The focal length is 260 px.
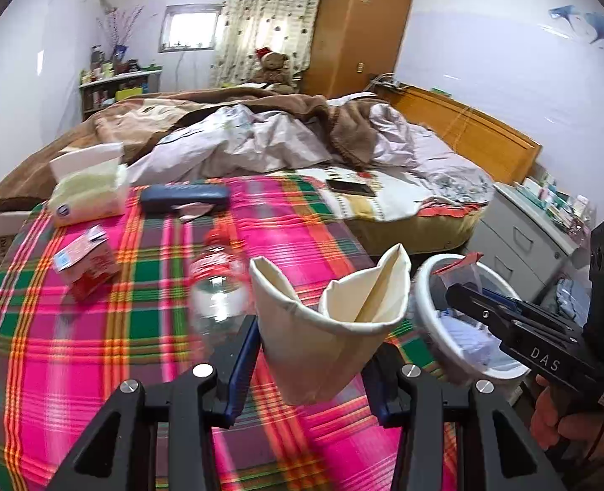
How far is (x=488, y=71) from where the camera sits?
965mm

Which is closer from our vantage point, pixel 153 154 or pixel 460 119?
pixel 153 154

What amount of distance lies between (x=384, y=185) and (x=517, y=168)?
0.76 m

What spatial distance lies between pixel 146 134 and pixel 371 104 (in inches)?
37.10

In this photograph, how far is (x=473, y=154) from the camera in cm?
111.0

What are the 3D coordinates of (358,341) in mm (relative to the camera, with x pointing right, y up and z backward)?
(17, -28, -72)

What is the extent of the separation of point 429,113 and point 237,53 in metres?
1.81

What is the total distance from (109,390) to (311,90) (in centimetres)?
251.4

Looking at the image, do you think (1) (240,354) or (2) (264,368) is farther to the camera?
(2) (264,368)

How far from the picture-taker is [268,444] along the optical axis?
0.15m

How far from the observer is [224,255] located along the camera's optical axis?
22.8cm

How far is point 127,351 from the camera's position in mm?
184

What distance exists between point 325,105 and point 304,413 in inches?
35.66

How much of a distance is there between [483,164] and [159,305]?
145.0 cm

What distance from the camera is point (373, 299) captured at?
0.329 ft

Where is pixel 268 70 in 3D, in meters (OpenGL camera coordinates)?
(-0.333, 1.698, -2.077)

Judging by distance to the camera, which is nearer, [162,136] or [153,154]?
[153,154]

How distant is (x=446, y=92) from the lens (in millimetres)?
1301

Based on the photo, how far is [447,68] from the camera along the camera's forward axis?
48.66 inches

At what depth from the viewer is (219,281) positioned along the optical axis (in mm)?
206

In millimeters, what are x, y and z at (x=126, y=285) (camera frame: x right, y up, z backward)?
(-196, -43, -239)

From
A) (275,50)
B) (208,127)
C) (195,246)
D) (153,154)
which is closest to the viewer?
(195,246)

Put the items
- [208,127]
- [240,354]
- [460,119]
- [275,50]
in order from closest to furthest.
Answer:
[240,354]
[208,127]
[460,119]
[275,50]
